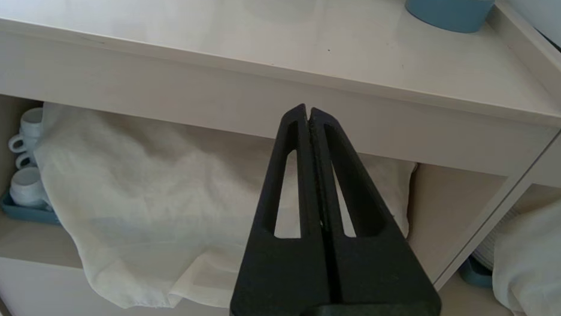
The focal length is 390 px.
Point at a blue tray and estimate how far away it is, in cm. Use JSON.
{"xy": [23, 213], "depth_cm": 75.5}
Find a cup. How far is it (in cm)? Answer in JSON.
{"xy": [27, 190], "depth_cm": 73.8}
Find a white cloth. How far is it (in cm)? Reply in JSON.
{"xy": [152, 181], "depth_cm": 69.9}
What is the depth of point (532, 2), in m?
0.601
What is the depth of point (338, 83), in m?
0.412
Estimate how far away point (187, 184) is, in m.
0.691
